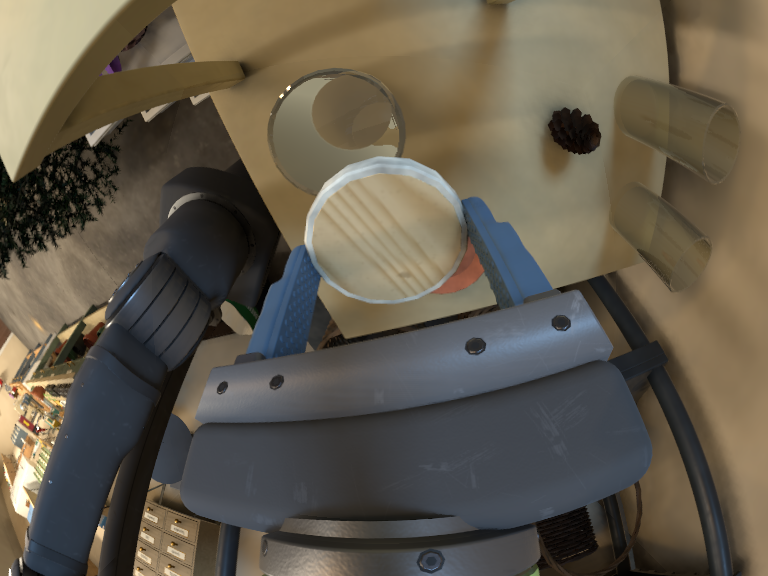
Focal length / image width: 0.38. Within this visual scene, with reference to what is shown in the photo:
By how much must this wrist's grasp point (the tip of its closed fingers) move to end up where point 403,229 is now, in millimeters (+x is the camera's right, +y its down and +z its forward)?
(8, -1, -13)

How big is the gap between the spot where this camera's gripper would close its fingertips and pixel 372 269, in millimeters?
19

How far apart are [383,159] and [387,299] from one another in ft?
0.26

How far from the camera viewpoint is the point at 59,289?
1571 mm

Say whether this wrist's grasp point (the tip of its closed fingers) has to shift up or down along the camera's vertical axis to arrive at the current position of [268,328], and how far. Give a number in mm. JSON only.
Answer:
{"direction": "down", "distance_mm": 43}

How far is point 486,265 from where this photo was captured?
11.3cm

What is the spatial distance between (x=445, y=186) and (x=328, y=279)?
0.08 m

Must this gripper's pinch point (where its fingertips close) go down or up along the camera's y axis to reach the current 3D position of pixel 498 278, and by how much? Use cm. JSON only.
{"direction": "down", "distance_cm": 2.4}

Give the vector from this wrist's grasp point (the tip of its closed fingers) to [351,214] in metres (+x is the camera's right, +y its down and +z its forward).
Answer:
(-0.017, -0.007, -0.019)

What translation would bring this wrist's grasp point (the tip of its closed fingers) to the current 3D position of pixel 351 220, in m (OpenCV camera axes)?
(-0.017, -0.005, -0.016)

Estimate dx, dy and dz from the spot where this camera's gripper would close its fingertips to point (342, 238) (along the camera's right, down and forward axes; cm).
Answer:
(-2.2, 0.3, -1.0)

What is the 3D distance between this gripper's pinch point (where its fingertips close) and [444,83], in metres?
0.18

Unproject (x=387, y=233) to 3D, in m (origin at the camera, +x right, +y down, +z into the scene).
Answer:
(0.002, -0.026, 0.141)

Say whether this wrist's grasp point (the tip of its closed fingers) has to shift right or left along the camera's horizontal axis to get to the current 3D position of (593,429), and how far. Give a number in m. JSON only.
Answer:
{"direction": "right", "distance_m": 0.035}

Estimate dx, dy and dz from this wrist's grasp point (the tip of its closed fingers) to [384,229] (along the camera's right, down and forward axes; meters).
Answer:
(-0.001, -0.001, -0.013)

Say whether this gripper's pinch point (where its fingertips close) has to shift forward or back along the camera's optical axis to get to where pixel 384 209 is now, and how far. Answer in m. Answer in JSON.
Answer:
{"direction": "back", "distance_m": 0.020}

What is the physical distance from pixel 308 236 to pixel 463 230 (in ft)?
0.25

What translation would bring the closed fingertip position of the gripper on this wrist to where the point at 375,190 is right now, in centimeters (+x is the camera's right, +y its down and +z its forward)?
(-0.5, -1.6, -2.6)

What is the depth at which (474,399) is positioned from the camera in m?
0.05

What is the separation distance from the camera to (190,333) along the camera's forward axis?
0.28 meters
